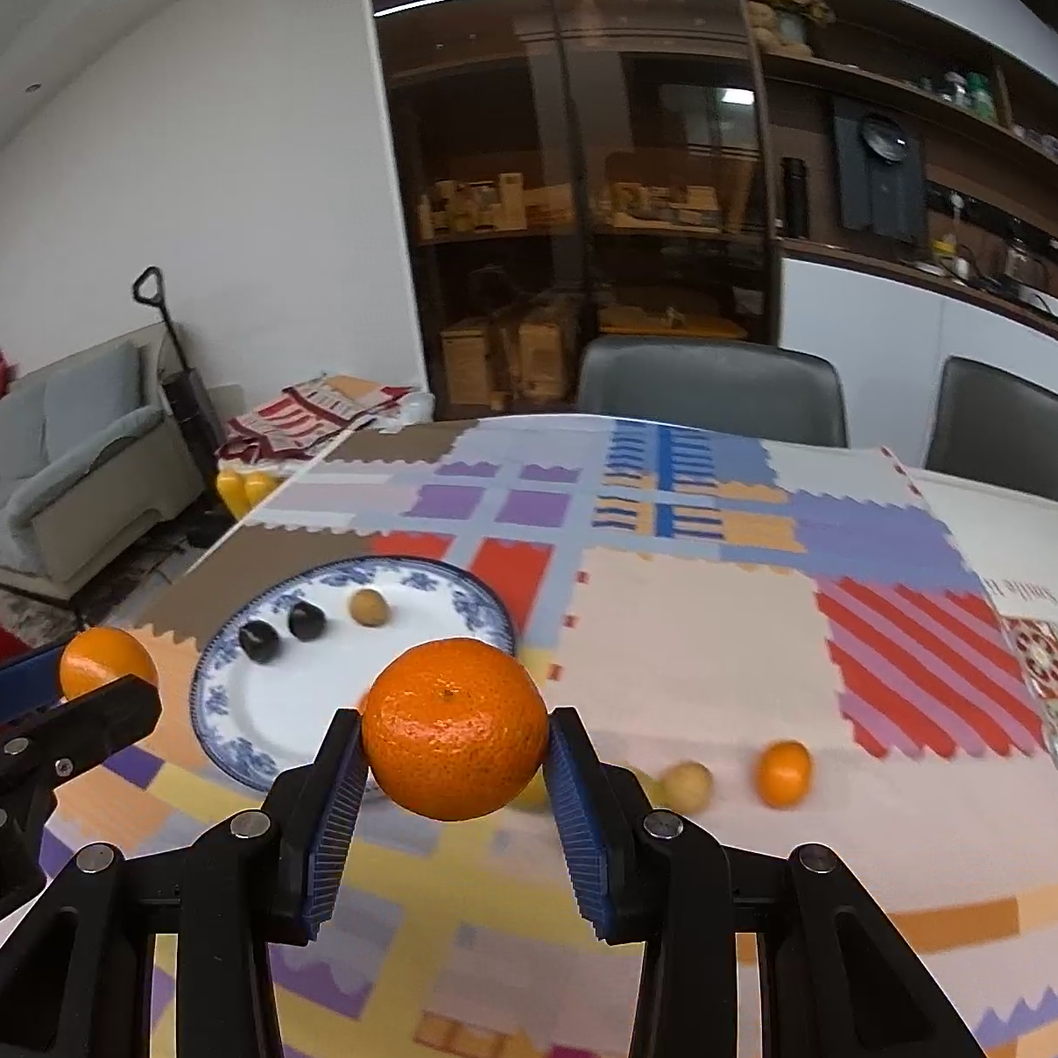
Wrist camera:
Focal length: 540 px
Which way, leftward or rightward in the camera's view, must the small yellow fruit at <687, 783> be slid to knock into the dark fruit at <307, 621>? leftward
Would a rightward swipe starting at the small yellow fruit at <687, 783>, as seen by the camera, head toward the orange at <454, 715>? no
To slide the blue-and-white plate at <259, 719> to the horizontal centre of the photo, which way should it move, left or right? right
Suppose a depth sensor's output is colored so far things are bright and near things are dark. Which of the small yellow fruit at <687, 783> or the dark fruit at <307, 621> shows up darker? the small yellow fruit
If this image were a map with north pointing down, which of the small yellow fruit at <687, 783> or the dark fruit at <307, 621> would lie further north? the small yellow fruit
Measuring in pixels up from the bottom edge of the photo, is the small yellow fruit at <687, 783> at a greater height than the dark fruit at <307, 621>? no
